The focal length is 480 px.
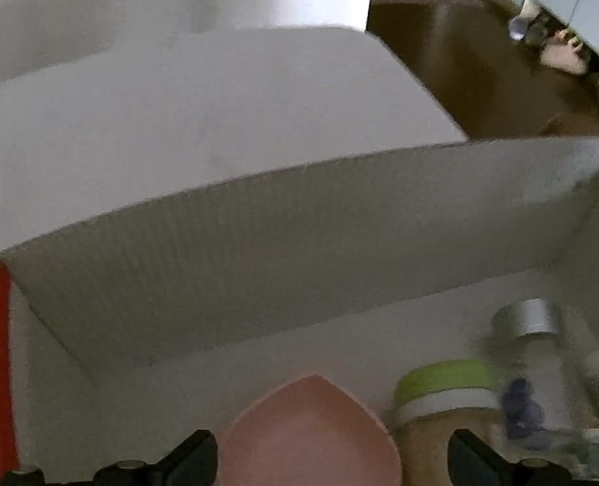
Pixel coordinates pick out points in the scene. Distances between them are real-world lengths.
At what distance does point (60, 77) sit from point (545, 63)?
2.02m

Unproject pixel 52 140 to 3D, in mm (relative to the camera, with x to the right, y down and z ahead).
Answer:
(-189, -85, 334)

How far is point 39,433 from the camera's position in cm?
13.2

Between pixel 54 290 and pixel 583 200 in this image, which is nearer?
pixel 54 290

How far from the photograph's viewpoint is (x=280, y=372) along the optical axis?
227 mm

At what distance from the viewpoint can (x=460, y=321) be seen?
24.4cm

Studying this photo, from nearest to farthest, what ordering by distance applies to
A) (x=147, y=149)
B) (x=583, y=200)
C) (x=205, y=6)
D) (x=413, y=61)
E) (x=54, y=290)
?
(x=54, y=290)
(x=583, y=200)
(x=147, y=149)
(x=205, y=6)
(x=413, y=61)

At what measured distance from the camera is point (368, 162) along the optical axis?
0.17 meters

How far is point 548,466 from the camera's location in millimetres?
85

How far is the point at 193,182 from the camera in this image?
30.6 cm

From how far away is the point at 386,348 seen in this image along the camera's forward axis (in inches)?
9.26

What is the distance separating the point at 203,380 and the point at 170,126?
0.20m

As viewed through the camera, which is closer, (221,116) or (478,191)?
(478,191)

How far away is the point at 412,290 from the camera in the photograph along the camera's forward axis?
24.8cm

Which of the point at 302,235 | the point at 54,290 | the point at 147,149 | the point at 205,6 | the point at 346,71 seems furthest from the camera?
the point at 205,6

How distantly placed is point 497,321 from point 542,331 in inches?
1.08

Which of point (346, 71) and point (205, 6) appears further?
point (205, 6)

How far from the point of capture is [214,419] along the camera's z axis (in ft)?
0.69

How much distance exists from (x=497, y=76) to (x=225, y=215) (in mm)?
1909

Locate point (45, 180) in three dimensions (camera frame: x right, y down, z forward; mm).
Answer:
(-179, -50, 309)

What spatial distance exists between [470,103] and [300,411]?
166.4cm

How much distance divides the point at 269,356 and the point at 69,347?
0.315 feet

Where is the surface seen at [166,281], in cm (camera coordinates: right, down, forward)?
(-5.2, 1.4, 18.6)
